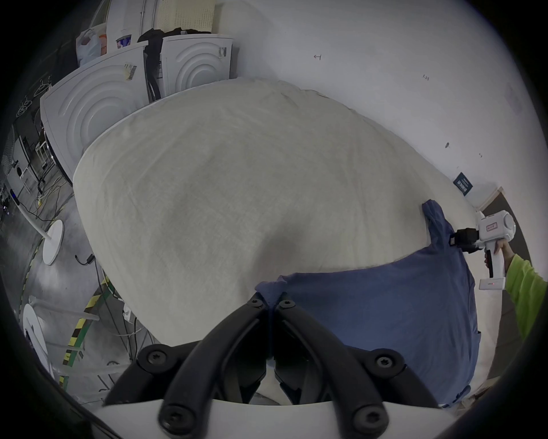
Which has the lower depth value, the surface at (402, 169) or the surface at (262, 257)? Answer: The closer one is the surface at (262, 257).
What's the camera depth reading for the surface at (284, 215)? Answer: Looks like 22.8 centimetres.
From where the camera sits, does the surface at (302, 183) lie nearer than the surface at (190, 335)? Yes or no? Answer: no
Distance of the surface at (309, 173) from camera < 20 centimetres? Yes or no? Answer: no
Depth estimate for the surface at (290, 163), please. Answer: The depth is 29.4 centimetres.
